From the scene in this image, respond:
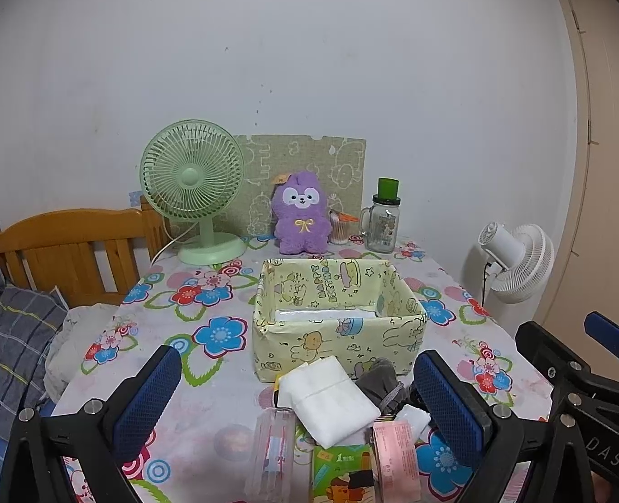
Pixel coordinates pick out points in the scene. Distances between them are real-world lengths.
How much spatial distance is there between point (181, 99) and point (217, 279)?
492 mm

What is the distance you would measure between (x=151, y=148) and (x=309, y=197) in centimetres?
38.4

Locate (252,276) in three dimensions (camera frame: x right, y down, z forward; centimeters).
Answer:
(-11.7, 5.1, 56.1)

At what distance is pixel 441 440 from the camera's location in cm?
22.7

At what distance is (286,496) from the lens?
17.3 centimetres

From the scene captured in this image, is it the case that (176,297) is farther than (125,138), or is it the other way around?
(125,138)

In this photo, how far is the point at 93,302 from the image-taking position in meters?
0.747

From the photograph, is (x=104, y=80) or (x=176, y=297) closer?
(x=176, y=297)

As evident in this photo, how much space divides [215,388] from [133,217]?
595 mm

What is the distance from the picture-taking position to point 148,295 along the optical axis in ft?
1.537

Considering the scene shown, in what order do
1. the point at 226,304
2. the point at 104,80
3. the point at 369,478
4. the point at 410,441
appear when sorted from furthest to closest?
the point at 104,80 > the point at 226,304 > the point at 410,441 > the point at 369,478

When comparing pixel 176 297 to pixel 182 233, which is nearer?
pixel 176 297

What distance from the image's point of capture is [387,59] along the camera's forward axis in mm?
631

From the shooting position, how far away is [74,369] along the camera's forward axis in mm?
360

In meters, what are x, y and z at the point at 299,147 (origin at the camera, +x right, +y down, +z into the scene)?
(-0.023, -0.278, 0.710)

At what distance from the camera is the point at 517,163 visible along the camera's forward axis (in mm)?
795

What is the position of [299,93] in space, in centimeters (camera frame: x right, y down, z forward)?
(-2.1, -41.6, 65.1)

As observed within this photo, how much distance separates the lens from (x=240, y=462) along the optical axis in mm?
207

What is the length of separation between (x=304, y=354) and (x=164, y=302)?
1.027 ft

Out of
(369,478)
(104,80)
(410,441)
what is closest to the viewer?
(369,478)

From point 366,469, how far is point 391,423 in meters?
0.060

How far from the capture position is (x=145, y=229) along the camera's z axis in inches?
26.96

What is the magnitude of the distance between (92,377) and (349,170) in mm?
748
